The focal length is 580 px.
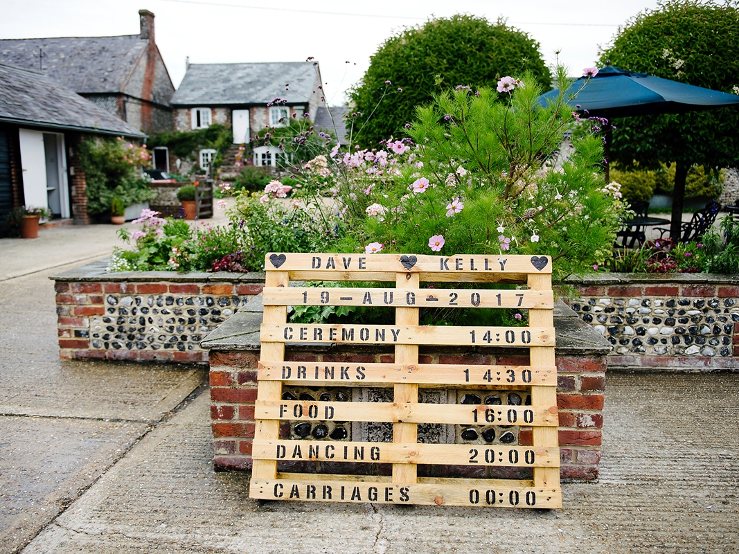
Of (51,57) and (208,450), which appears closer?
(208,450)

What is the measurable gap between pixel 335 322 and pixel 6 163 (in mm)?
12815

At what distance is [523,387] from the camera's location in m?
2.52

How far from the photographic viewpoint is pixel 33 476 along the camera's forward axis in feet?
9.33

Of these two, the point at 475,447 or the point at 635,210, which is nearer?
the point at 475,447

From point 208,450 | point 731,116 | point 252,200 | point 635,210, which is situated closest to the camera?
point 208,450

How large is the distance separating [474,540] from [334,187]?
9.63 feet

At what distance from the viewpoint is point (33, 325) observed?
218 inches

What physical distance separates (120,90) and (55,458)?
91.4 ft

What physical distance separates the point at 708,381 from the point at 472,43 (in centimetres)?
535

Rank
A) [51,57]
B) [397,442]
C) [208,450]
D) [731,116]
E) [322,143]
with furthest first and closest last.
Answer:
[51,57] → [731,116] → [322,143] → [208,450] → [397,442]

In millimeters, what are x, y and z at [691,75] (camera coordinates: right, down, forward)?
(4241, -2650, 7479)

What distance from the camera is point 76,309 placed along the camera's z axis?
4495mm

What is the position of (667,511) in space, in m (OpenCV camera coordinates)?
(1.29, 1.02, 2.47)

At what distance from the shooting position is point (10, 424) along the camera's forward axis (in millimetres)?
3418

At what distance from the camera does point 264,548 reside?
2243 mm

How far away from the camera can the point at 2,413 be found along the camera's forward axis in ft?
11.7

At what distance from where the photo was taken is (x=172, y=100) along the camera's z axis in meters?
33.4

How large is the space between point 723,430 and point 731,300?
1.23m

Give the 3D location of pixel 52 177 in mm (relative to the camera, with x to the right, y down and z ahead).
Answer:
(-8476, -2664, 15645)

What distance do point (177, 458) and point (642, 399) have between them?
2.86 meters

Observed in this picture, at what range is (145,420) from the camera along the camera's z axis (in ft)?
11.4

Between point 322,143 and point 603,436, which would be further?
point 322,143
